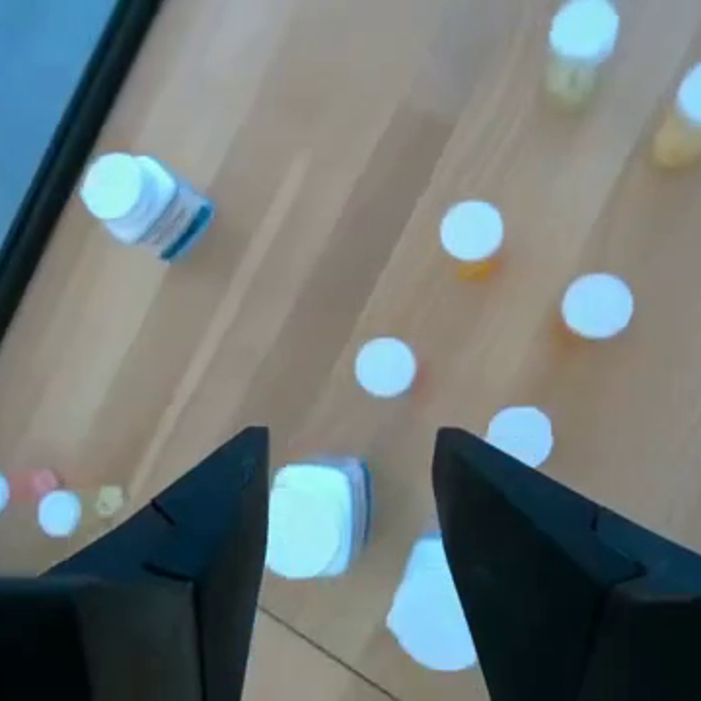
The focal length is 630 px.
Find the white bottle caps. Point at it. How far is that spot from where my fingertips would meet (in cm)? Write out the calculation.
Where the fingertips would meet: pixel (350, 466), depth ≈ 11.0 cm
White bottle caps: pixel (472, 230), depth ≈ 27.5 cm
Ahead = object depth - fingertip depth = 27.5 - 11.0 = 16.5 cm
Right of the fingertips ≈ 6.9 cm
Down from the fingertips ≈ -7.4 cm
Total distance = sqrt(ahead^2 + right^2 + down^2) = sqrt(16.5^2 + 6.9^2 + (-7.4)^2) = 19.4 cm
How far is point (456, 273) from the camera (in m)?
0.34
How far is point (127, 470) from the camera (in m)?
0.44
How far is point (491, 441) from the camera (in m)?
0.27
